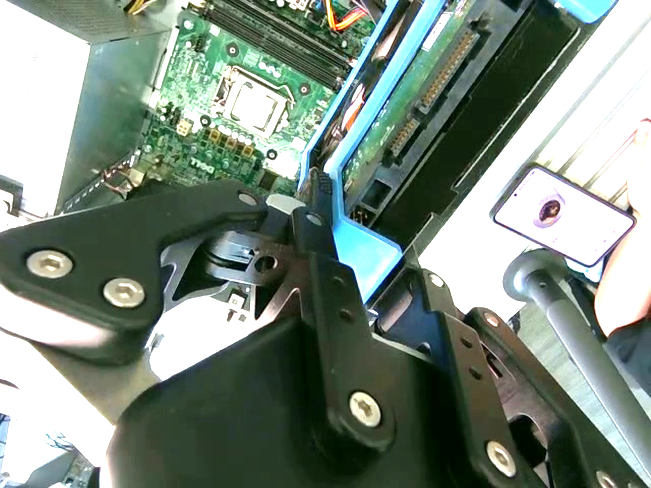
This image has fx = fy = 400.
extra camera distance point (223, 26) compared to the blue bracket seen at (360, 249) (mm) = 229
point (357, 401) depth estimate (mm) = 65
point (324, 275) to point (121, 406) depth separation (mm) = 28
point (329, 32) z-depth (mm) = 360
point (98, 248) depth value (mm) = 72
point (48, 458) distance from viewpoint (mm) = 1943
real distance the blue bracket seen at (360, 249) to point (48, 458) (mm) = 2499
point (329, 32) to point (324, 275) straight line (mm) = 334
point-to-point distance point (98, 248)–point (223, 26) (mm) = 350
